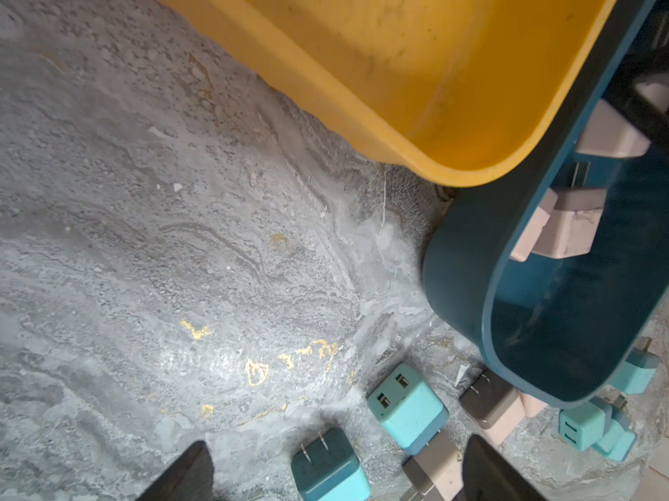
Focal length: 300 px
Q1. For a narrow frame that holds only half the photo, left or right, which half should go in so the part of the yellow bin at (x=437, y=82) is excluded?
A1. left

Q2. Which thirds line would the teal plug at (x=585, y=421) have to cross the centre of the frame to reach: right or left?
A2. left

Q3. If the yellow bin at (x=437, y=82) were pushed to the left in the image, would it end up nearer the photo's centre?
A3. yes

